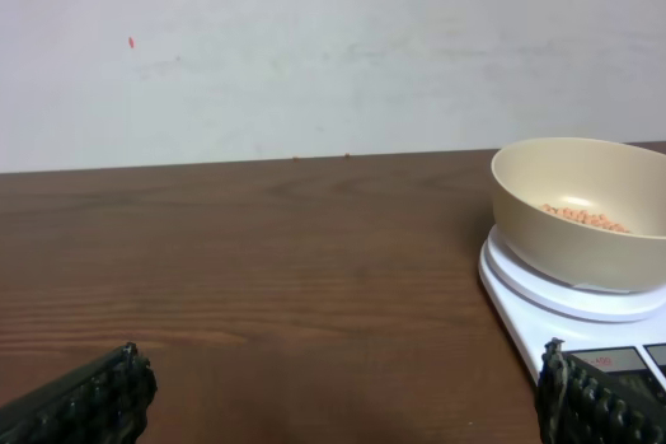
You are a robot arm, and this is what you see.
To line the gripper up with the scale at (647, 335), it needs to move 0.209 m right.
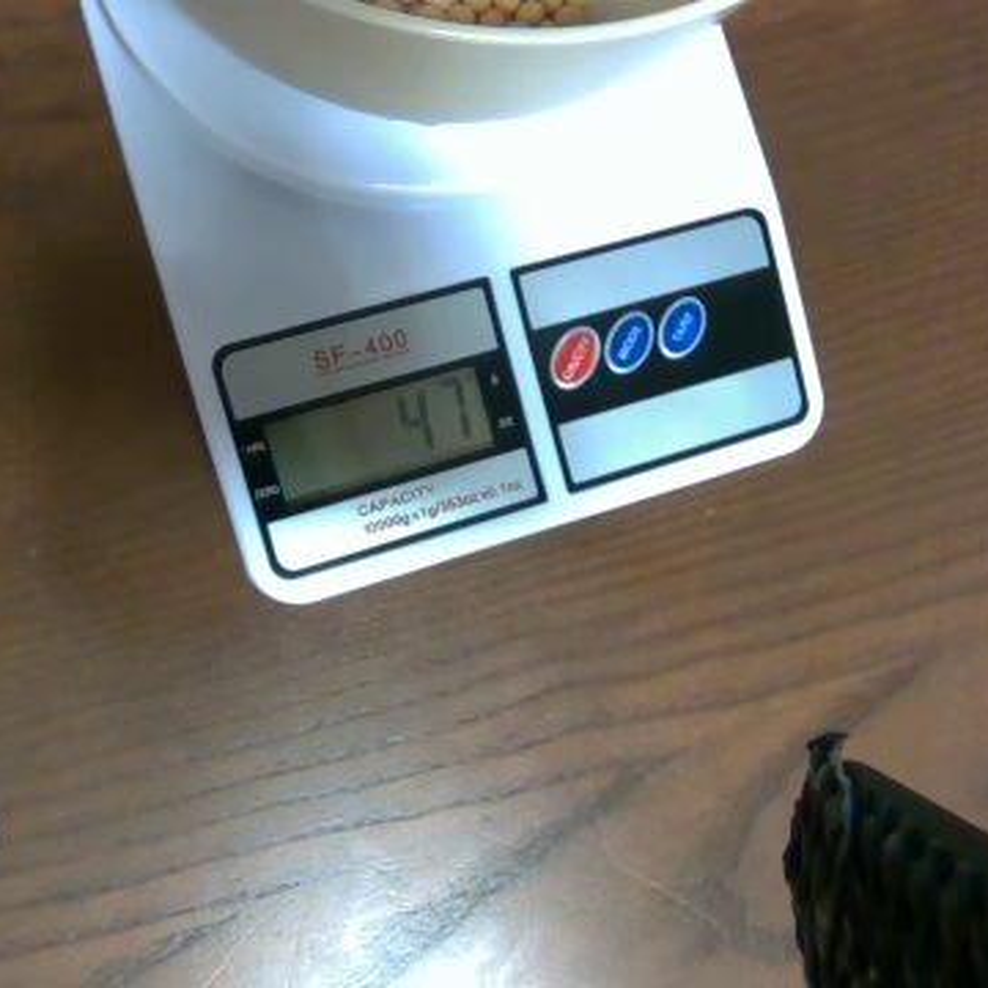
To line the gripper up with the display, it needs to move 0.004 m right.
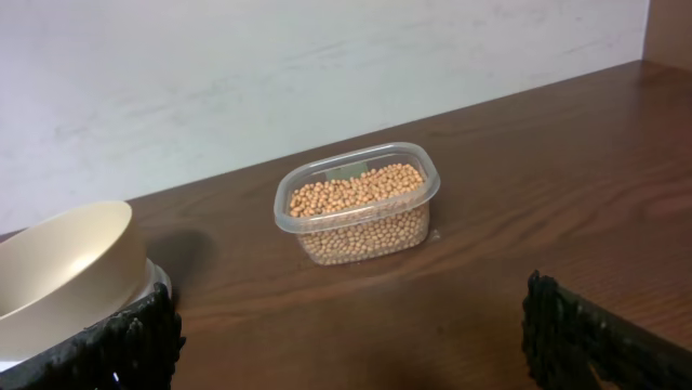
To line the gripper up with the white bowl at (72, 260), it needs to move 0.301 m left.
